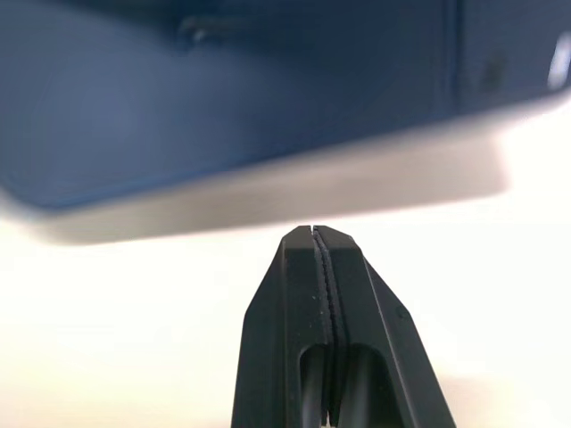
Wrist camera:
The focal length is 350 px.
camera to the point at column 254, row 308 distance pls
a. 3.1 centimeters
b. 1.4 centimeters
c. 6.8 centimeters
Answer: c
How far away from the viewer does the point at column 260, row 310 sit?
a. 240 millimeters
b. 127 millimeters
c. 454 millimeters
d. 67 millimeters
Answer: d
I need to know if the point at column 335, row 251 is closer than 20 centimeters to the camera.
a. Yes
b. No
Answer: a
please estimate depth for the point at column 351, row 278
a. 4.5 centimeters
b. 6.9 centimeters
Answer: b
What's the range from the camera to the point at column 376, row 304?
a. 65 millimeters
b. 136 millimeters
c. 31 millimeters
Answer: a
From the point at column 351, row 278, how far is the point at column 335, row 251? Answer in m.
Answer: 0.009 meters
